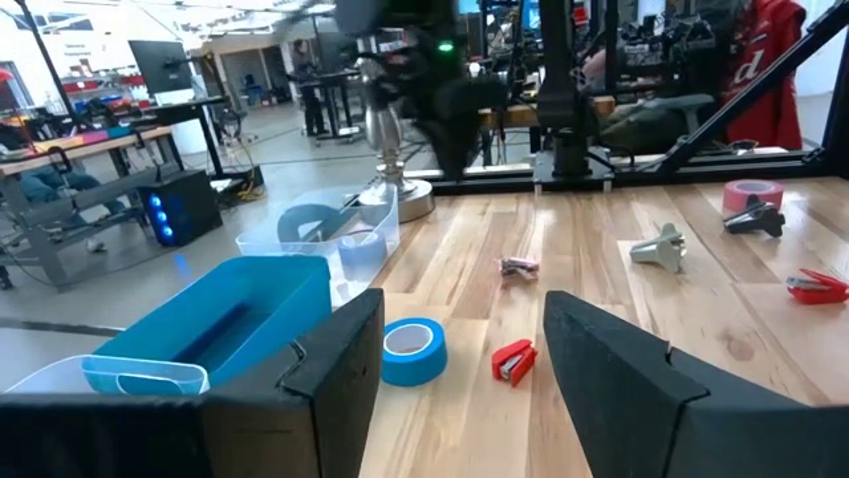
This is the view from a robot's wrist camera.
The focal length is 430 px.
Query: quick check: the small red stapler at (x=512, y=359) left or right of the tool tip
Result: right
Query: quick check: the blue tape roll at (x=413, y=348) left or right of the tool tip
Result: left
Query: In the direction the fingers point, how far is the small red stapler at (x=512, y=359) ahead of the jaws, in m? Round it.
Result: roughly 0.20 meters
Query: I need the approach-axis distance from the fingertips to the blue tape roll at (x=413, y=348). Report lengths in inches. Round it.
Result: roughly 9 inches
